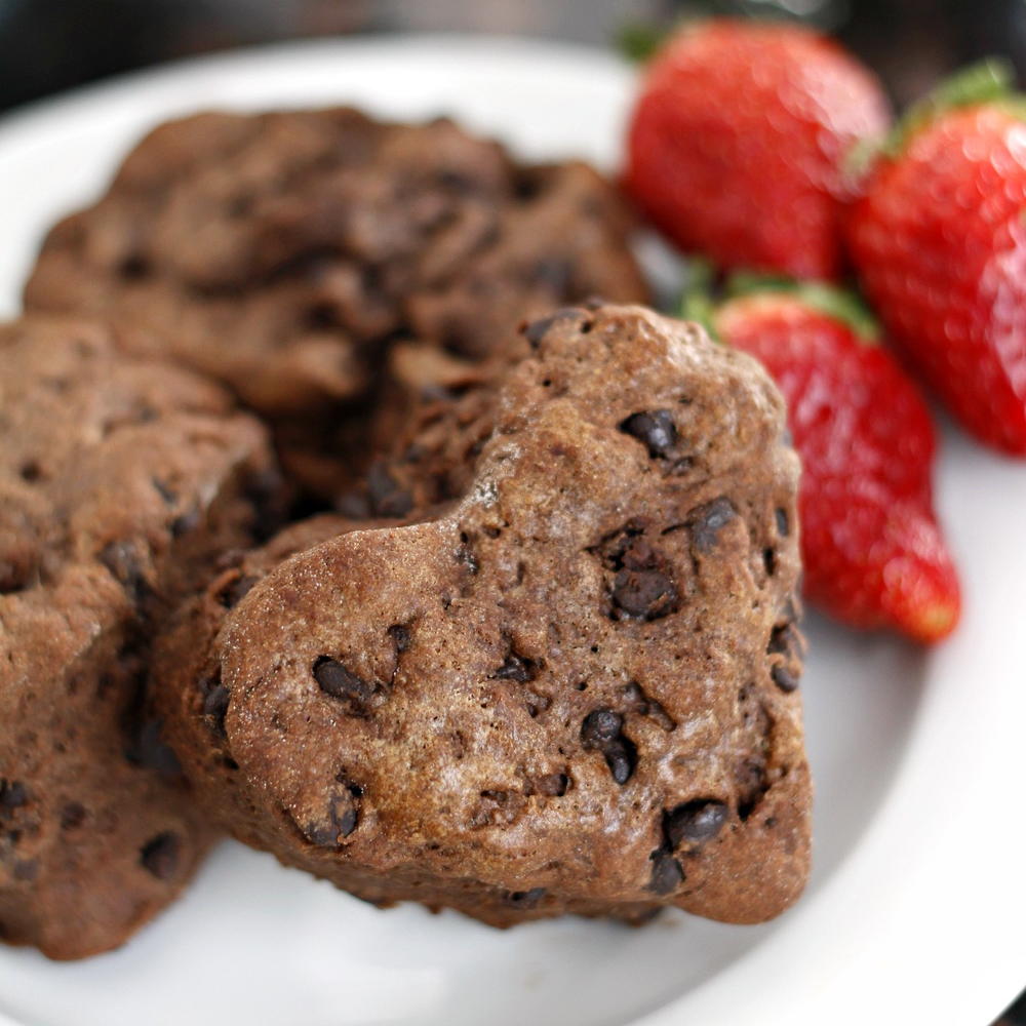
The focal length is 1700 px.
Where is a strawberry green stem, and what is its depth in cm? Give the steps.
Location: (811, 298)
Edge pixels: (733, 275), (878, 326)
Apparent size = √((878 - 733)² + (326 - 275)²) = 154 px
Physical size ≈ 2.0 cm
Distance from the camera = focal length · physical size / apparent size = 1700 · 2.0 / 154 = 22.1 cm
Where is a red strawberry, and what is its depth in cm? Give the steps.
Location: (854, 461)
Edge pixels: (789, 291), (921, 639)
Apparent size = √((921 - 789)² + (639 - 291)²) = 372 px
Physical size ≈ 4.5 cm
Distance from the camera = focal length · physical size / apparent size = 1700 · 4.5 / 372 = 20.6 cm
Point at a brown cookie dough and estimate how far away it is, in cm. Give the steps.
Location: (535, 656)
Edge pixels: (258, 845), (796, 476)
Apparent size = √((796 - 258)² + (845 - 476)²) = 652 px
Physical size ≈ 6.3 cm
Distance from the camera = focal length · physical size / apparent size = 1700 · 6.3 / 652 = 16.4 cm
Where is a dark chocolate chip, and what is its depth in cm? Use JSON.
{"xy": [642, 583], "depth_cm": 16.4}
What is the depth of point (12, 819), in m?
0.171
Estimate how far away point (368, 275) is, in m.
0.214
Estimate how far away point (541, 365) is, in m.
0.173
